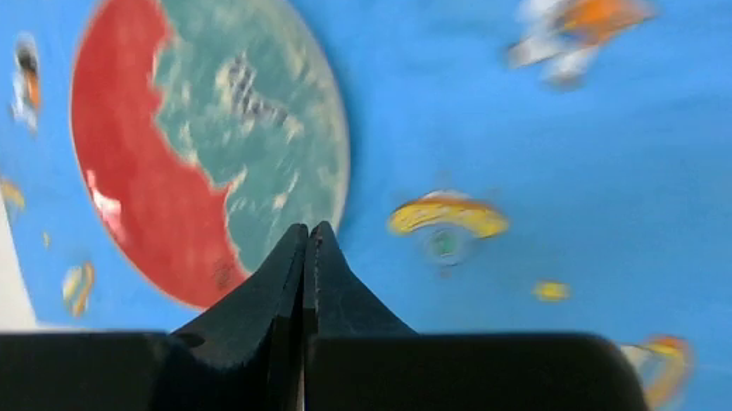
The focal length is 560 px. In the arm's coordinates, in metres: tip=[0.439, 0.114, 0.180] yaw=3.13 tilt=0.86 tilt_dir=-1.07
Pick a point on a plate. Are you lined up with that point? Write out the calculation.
Plate: at (209, 123)
Where the gripper would land if it went straight down: (471, 161)
Error right in the image ~ -0.159 m
Error up in the image ~ 0.015 m
Image right, in the arm's axes = (cos(yaw), sin(yaw)) = (cos(3.13), sin(3.13)) = (-1.000, 0.012)
Image up, in the arm's axes = (-sin(yaw), cos(yaw)) = (-0.012, -1.000)
Move = error right * image right + error up * image up = -0.159 * (-1.000, 0.012) + 0.015 * (-0.012, -1.000) = (0.159, -0.017) m
New position = tip + move = (0.439, 0.114) + (0.159, -0.017) = (0.598, 0.097) m
Length of the move = sqrt(0.159**2 + (-0.017)**2) = 0.160 m
Lined up (within 0.02 m)? 0.160 >= 0.02, so no
